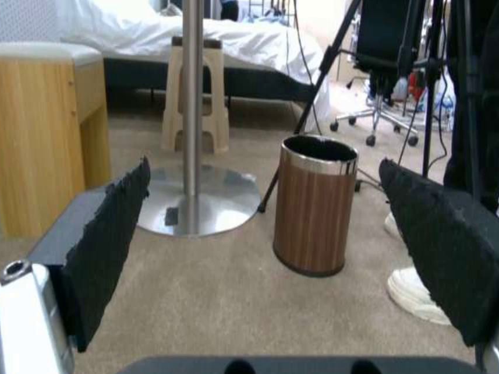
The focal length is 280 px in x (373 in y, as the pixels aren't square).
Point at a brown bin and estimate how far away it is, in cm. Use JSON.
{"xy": [317, 165], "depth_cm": 69.6}
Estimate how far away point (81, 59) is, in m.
0.818
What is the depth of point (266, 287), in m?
0.719
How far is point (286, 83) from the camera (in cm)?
190.0
